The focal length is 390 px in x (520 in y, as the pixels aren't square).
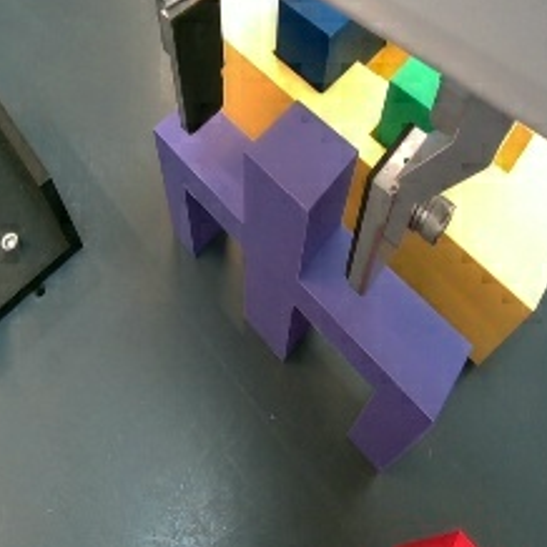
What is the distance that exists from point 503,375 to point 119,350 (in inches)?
8.36

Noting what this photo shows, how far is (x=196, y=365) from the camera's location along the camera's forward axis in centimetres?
21.3

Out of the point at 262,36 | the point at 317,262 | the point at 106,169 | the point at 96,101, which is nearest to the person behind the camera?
the point at 317,262

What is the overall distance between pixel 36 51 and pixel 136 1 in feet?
0.301

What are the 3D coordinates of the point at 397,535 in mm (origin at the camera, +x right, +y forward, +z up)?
(58, 187, -92)

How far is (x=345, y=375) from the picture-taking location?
0.216 m

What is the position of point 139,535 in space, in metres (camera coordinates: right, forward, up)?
(-0.063, 0.180, -0.092)

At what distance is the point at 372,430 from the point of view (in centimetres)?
17.8

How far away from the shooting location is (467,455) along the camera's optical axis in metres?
0.203

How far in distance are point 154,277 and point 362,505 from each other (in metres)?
0.147

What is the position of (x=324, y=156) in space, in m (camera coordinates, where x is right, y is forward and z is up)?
(0.018, 0.141, 0.032)

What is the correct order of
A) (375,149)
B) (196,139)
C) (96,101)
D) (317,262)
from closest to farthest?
1. (317,262)
2. (196,139)
3. (375,149)
4. (96,101)

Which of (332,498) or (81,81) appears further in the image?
(81,81)

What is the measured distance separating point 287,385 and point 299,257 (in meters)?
0.079

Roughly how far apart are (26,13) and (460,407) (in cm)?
40.4

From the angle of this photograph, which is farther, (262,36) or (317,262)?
(262,36)

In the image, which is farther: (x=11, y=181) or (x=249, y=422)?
(x=11, y=181)

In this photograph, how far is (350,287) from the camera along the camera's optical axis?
15.8cm

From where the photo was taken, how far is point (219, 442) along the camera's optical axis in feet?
0.650

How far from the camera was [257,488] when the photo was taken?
0.627 feet

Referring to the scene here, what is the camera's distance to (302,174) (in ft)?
0.451

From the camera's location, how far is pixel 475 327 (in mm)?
202

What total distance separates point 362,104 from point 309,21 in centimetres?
4.5
